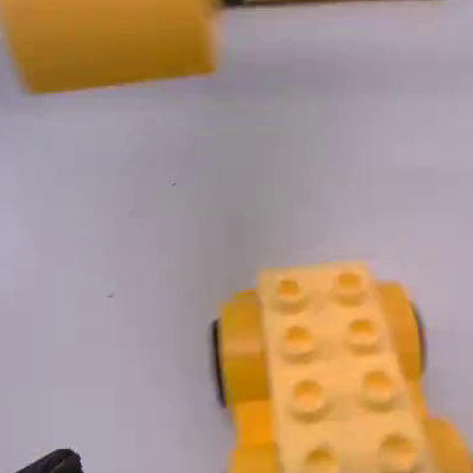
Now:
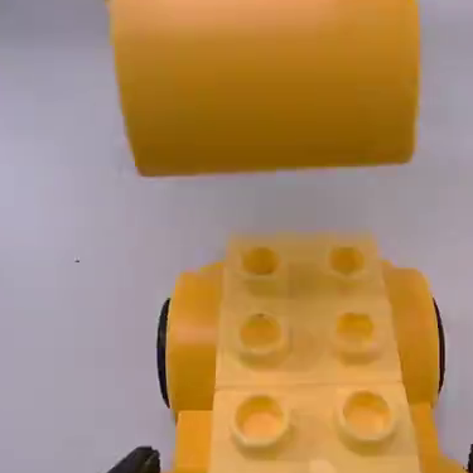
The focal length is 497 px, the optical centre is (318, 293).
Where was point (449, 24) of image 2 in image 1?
[395, 69]
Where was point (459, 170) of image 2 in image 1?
[413, 201]
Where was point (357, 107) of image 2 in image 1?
moved
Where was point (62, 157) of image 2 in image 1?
[78, 211]
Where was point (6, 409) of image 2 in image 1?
[75, 422]
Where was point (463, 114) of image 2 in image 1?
[413, 151]
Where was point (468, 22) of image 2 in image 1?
[411, 66]
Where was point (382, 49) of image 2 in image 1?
moved
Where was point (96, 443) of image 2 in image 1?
[152, 441]
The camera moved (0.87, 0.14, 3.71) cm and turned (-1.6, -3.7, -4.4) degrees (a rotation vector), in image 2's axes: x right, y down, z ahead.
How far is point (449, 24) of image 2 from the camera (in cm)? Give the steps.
Same point in image 1: (395, 69)
Lens distortion: small
Corrected for the turn = (395, 69) rotated by (1.6, 3.7, 4.4) degrees = (448, 57)
Disparity in y = 57 − 24 = 33 px
Pixels from centre = 57 − 293 = -236 px
Depth = (focal length × move down − pixels from centre × move ahead) ÷ disparity = (497 × 0.14 − (-236) × 3.71) ÷ 33 = (69.58 − (-875.56)) ÷ 33 = 945.14 ÷ 33 = 28.6 cm
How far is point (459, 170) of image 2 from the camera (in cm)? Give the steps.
Same point in image 1: (413, 201)
Lens distortion: small
Corrected for the turn = (413, 201) rotated by (1.6, 3.7, 4.4) degrees = (455, 194)
Disparity in y = 194 − 170 = 24 px
Pixels from centre = 194 − 293 = -99 px
Depth = (focal length × move down − pixels from centre × move ahead) ÷ disparity = (497 × 0.14 − (-99) × 3.71) ÷ 24 = (69.58 − (-367.29)) ÷ 24 = 436.87 ÷ 24 = 18.2 cm
